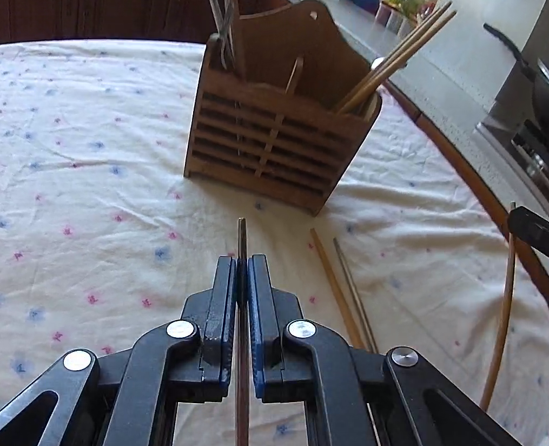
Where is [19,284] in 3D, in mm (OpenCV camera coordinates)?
(-180, 51, 186)

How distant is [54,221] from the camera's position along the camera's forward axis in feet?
0.752

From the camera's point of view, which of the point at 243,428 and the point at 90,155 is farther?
the point at 90,155

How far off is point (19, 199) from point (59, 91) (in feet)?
0.601

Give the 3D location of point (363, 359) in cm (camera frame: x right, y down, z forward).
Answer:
(2.4, 3.6, 8.0)

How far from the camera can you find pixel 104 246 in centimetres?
23.5

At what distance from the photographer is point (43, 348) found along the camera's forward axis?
6.68 inches

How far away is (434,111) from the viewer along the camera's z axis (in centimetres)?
56.9

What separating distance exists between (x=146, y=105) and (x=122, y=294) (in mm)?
246

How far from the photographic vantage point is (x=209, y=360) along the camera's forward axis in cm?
7.9

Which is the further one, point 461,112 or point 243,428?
point 461,112

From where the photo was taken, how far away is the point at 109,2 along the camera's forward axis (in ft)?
3.006

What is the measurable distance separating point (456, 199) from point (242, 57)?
0.397m

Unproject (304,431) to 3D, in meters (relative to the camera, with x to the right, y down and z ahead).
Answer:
(0.024, 0.146, 0.200)

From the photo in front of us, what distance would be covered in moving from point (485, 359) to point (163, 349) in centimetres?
35.3

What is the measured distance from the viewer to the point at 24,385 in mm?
149

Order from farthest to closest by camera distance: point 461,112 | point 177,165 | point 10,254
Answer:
point 461,112 → point 177,165 → point 10,254

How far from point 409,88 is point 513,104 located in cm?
41.1

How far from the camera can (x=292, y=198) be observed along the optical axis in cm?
32.6

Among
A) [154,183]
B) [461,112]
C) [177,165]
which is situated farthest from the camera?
[461,112]

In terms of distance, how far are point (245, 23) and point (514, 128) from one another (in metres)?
0.820

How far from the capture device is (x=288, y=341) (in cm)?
8.2

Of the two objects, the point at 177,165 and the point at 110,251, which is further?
the point at 177,165
